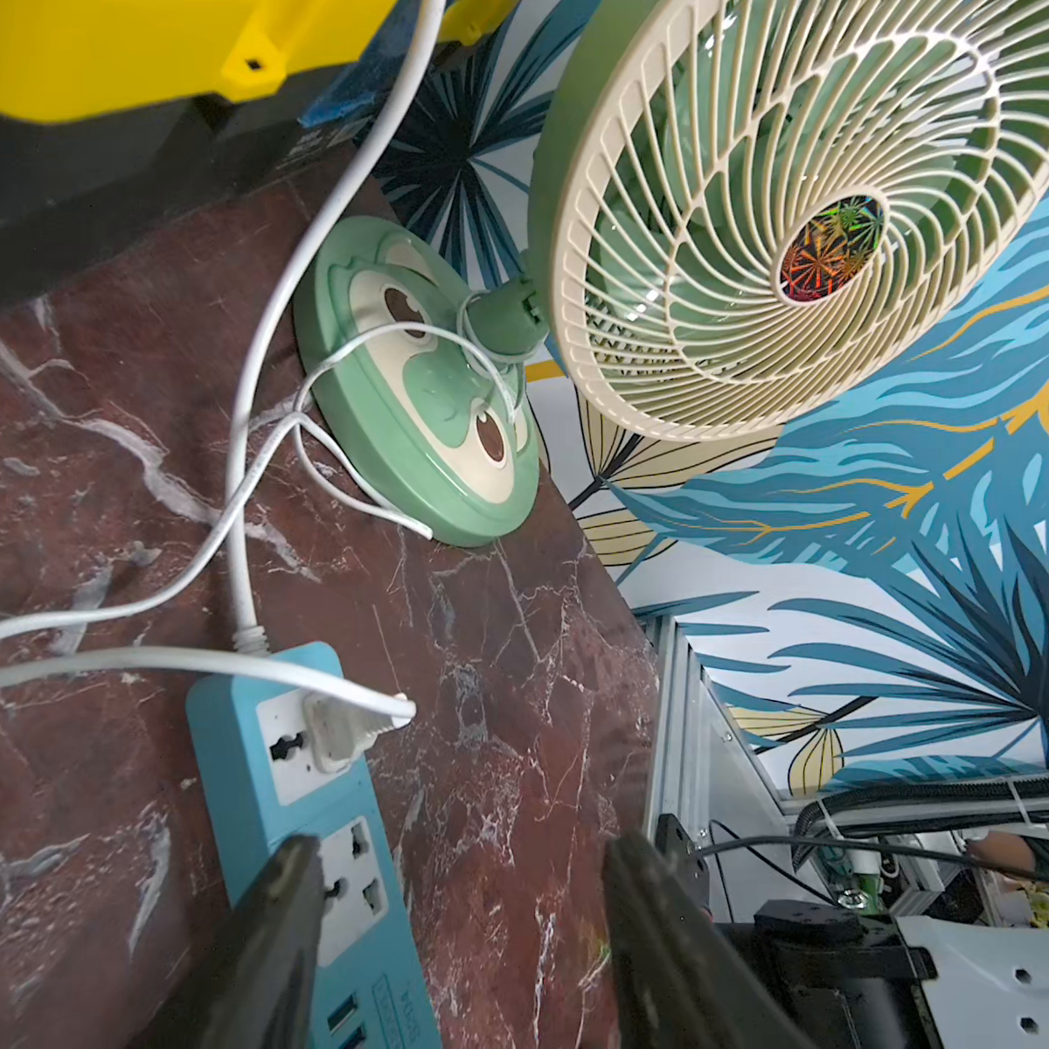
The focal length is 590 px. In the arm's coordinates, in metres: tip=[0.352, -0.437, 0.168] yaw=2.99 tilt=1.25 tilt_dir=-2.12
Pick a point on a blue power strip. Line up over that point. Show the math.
Blue power strip: at (233, 819)
Where the gripper would land: (84, 898)
Error right in the picture ≈ 0.034 m
Error up in the picture ≈ 0.023 m
Picture right, in the arm's axes = (cos(yaw), sin(yaw)) = (cos(2.99), sin(2.99)) = (-0.989, 0.151)
Picture up, in the arm's axes = (-sin(yaw), cos(yaw)) = (-0.151, -0.989)
Move = error right · picture right + error up · picture up = 0.034 · (-0.989, 0.151) + 0.023 · (-0.151, -0.989) = (-0.037, -0.018) m
Goal = tip + move = (0.352, -0.437) + (-0.037, -0.018) = (0.315, -0.455) m
Length of the move = √((-0.037)² + (-0.018)²) = 0.041 m
Lined up before the move (within 0.02 m)? 0.041 ≥ 0.02, so no
